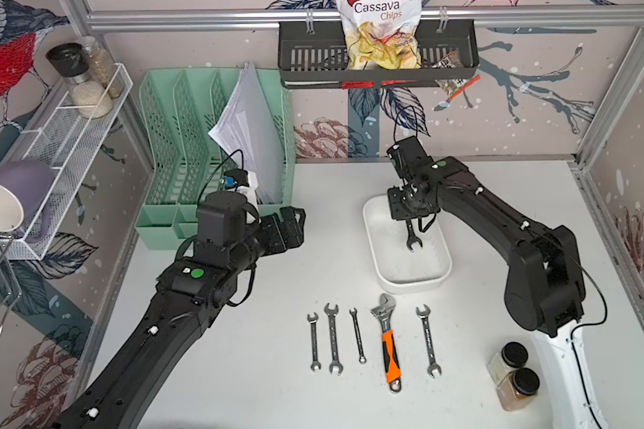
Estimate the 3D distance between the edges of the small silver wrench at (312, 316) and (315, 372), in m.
0.109
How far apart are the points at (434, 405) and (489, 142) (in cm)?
71.4
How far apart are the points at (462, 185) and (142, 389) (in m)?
0.514
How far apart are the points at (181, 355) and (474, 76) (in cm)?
73.6
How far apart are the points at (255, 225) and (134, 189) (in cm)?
63.4
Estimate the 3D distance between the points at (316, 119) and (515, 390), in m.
0.785
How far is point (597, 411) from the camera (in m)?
0.647
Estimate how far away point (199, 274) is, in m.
0.570
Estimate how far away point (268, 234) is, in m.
0.713
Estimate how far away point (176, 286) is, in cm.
55.6
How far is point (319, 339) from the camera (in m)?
0.911
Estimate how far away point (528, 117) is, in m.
1.206
